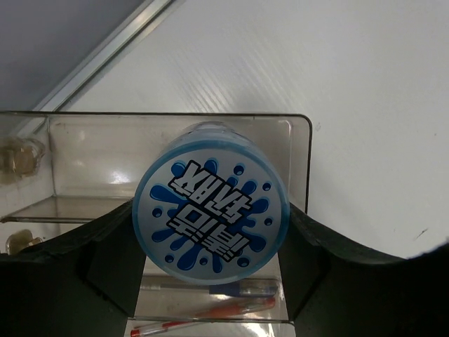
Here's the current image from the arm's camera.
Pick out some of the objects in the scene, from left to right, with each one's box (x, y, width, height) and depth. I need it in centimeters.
1. clear plastic organizer tray: [0, 112, 311, 214], 25.3 cm
2. clear glass bottle: [0, 136, 45, 49], 21.6 cm
3. red pen: [130, 298, 146, 39], 26.9 cm
4. blue pen: [140, 275, 139, 23], 26.6 cm

